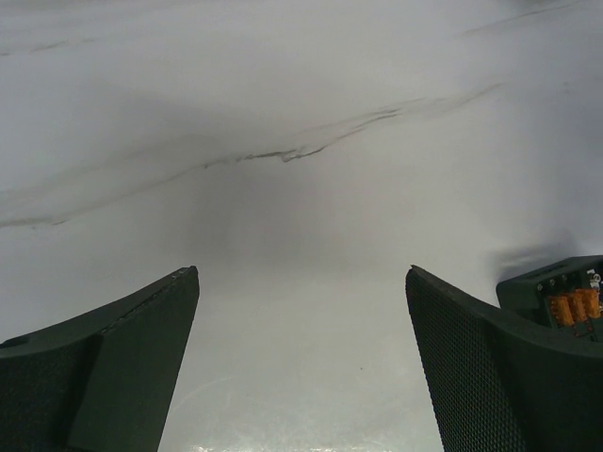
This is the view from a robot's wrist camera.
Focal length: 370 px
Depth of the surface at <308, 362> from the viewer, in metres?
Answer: It's 0.223 metres away.
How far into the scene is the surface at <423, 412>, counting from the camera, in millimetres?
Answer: The camera is 240 millimetres from the surface at <423, 412>.
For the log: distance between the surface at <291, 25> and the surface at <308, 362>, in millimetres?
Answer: Roughly 221 millimetres.
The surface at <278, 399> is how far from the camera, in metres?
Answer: Looks like 0.216 metres.
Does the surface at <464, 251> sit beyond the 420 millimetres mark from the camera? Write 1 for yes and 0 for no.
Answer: 0
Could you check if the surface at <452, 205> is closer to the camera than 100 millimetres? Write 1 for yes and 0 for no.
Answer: 0
